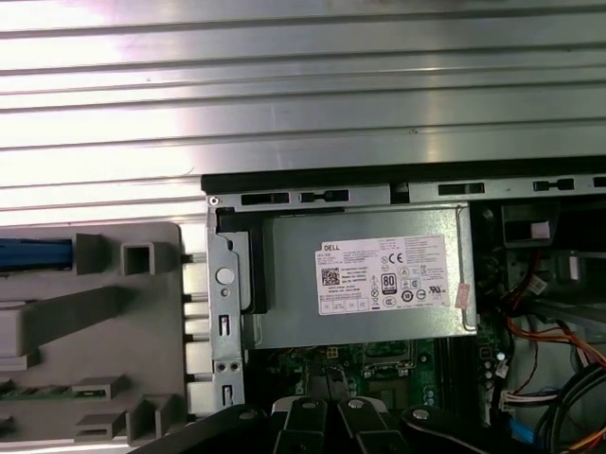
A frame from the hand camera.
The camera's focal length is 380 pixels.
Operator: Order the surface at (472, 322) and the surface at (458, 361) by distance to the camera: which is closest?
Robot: The surface at (472, 322).
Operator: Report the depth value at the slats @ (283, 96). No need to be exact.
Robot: 380 mm.
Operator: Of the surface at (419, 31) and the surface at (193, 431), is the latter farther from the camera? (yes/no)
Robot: No.
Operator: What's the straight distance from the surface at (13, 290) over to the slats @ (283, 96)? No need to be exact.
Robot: 330 mm.
